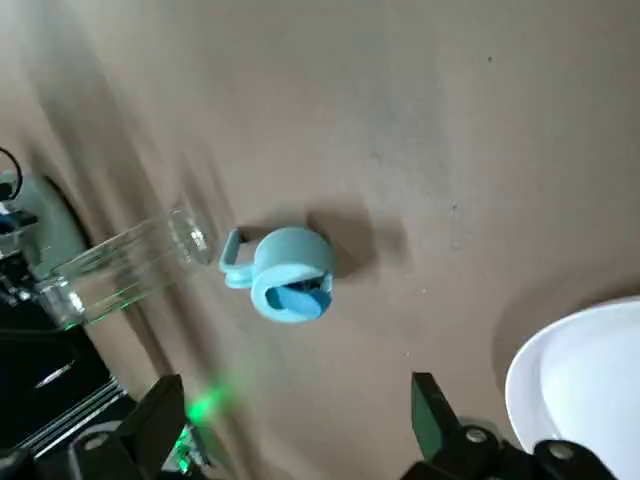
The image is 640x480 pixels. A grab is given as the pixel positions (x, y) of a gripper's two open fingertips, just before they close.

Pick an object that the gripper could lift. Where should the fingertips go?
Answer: [[263, 228], [329, 322]]

